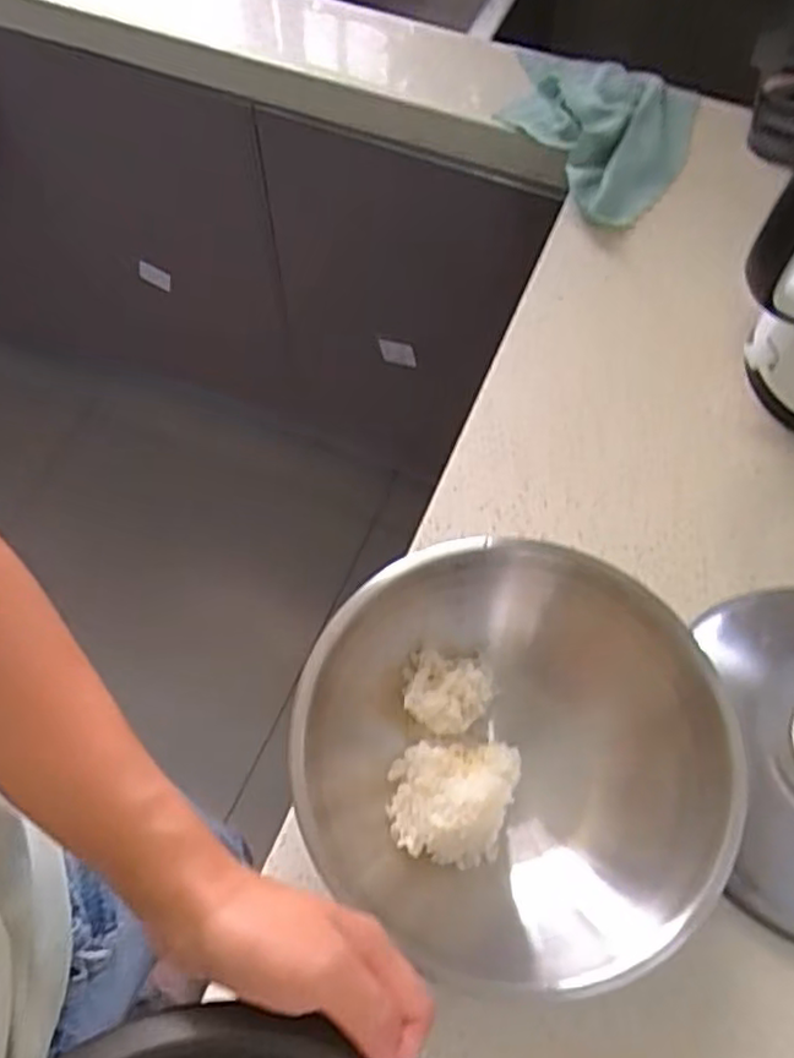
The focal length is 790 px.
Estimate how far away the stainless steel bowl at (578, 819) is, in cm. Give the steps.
Edge pixels: (516, 538), (516, 992)
Physical span ≈ 24.0 cm
Span in the image = 992 - 538 = 454 px
Distance from the camera = focal length × physical span / span in the image = 790 × 24.0 / 454 = 41.8 cm
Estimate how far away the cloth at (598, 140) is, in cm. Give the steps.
Edge pixels: (502, 109), (680, 174)
Physical span ≈ 16.6 cm
Span in the image = √((680 - 502)² + (174 - 109)²) = 189 px
Distance from the camera = focal length × physical span / span in the image = 790 × 16.6 / 189 = 69.4 cm
